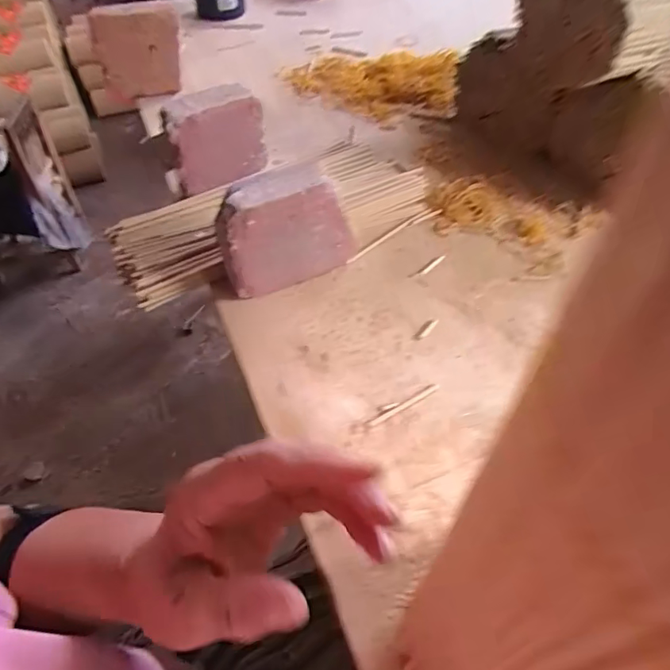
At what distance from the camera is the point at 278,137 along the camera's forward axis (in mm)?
731

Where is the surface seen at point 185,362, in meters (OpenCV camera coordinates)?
(-0.424, 0.078, 1.415)

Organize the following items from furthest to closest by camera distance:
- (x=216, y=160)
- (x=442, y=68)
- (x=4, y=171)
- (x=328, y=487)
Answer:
(x=4, y=171) > (x=442, y=68) > (x=216, y=160) > (x=328, y=487)

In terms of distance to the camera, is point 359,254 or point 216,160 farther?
point 216,160

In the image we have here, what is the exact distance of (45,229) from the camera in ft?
4.756

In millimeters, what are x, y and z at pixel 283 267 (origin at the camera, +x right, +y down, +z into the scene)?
(-47, -61, 450)

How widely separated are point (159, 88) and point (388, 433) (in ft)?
2.149

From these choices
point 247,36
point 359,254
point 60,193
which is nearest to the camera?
point 359,254

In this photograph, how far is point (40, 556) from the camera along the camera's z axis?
11.17 inches

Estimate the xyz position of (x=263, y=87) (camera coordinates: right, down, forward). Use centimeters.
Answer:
(-11.2, -39.0, 79.7)

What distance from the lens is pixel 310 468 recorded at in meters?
0.195

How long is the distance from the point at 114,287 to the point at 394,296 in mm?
1336

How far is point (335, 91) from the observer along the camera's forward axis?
0.771 meters

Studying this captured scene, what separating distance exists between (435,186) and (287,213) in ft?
0.758

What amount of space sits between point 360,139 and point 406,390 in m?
0.453

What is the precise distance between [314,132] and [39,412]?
47.07 inches

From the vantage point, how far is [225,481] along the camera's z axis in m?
0.202

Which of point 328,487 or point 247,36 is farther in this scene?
point 247,36

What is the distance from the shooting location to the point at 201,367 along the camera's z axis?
55.58 inches

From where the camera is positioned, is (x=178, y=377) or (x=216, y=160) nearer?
(x=216, y=160)

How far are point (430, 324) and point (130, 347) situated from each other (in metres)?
1.234

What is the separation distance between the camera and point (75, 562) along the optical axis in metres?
0.272

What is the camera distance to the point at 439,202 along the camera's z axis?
1.832ft
